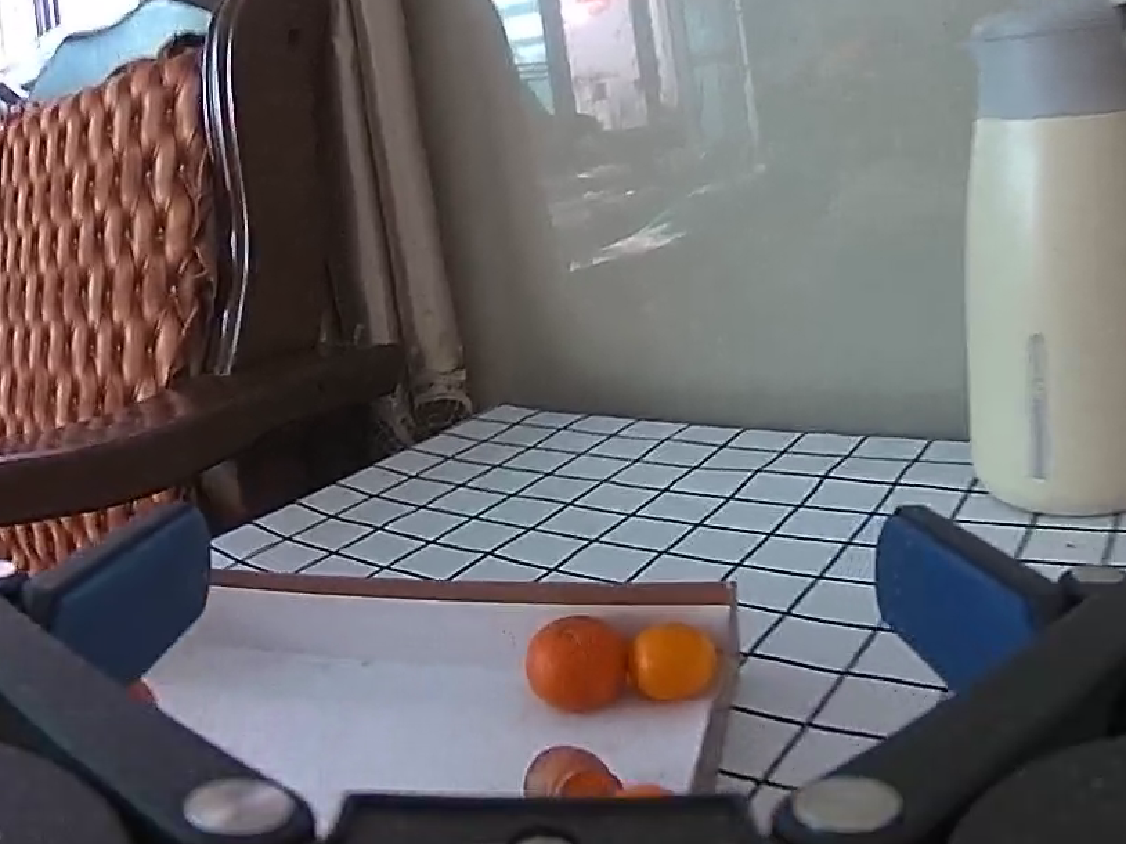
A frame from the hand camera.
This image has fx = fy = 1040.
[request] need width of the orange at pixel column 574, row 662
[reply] 42 mm
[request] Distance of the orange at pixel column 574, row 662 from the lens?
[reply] 405 mm
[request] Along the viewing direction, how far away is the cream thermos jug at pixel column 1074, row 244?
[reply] 480 mm
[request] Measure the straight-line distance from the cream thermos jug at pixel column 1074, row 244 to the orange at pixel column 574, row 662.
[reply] 319 mm
